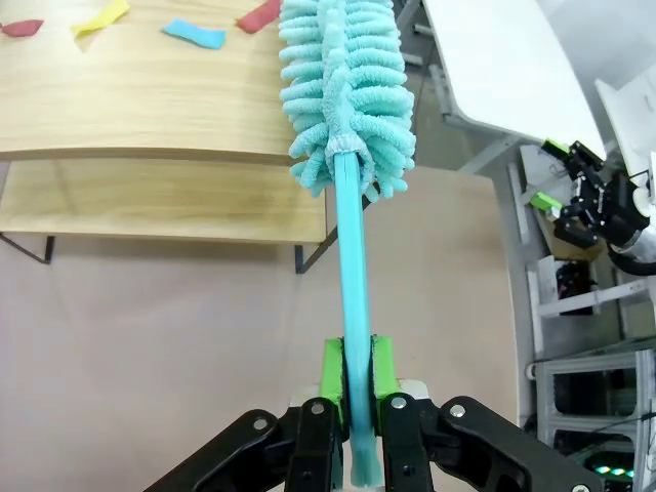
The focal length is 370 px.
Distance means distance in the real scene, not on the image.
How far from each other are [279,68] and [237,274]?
354 mm

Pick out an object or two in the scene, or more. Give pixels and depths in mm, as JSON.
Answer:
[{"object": "shelf", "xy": [134, 103], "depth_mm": 200}, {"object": "duster", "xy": [343, 92], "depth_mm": 148}]

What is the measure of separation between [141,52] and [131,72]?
0.019m

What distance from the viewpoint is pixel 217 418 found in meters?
0.473

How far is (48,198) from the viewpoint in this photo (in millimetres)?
329

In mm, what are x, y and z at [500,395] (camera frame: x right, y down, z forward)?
(313, 265, 606)

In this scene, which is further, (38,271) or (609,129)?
(609,129)

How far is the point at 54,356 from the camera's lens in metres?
0.423

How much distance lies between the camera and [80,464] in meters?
0.391

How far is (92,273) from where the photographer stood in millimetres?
470

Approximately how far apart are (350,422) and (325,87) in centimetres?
14.0

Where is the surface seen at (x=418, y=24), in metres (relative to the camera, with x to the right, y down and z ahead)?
(0.529, -1.384, 1.926)

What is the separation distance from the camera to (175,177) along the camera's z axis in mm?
379

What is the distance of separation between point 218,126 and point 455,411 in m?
0.198

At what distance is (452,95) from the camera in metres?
0.763

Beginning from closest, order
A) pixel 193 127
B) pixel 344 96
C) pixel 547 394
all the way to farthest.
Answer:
pixel 344 96 < pixel 193 127 < pixel 547 394

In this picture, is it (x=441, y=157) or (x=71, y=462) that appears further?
(x=441, y=157)

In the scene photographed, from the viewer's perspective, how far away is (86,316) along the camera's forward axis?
17.82 inches
